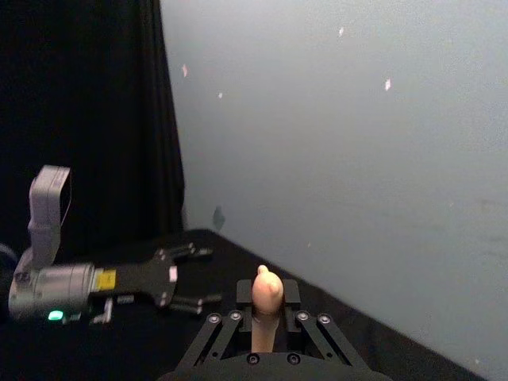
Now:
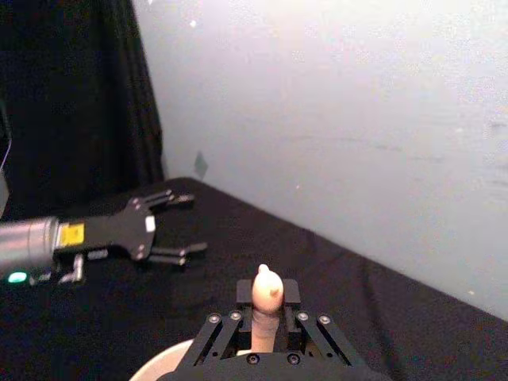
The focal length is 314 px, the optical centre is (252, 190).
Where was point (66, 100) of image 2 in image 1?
[103, 154]
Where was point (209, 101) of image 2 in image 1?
[231, 161]
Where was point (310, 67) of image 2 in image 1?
[321, 140]
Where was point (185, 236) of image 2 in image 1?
[203, 286]
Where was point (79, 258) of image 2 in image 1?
[109, 301]
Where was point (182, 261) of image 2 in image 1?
[199, 310]
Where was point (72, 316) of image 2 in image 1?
[92, 357]
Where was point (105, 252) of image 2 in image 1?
[131, 297]
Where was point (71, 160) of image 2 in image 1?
[100, 207]
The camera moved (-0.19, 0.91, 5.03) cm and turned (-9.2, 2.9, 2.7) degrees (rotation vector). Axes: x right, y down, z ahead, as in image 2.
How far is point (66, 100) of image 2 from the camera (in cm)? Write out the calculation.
In image 1: (103, 154)
Lens distortion: small
Without the rotation = (103, 154) rotated by (9.2, -2.9, -2.7) degrees = (75, 108)
Shift in x = 75 - 66 = 9 px, too small to triangulate
Depth by eye ~ 83.1 cm
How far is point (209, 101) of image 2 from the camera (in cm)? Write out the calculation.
In image 1: (231, 161)
Lens distortion: small
Without the rotation = (231, 161) rotated by (9.2, -2.9, -2.7) degrees = (212, 110)
Shift in y = 110 - 101 = 9 px, too small to triangulate
Depth by eye ~ 69.0 cm
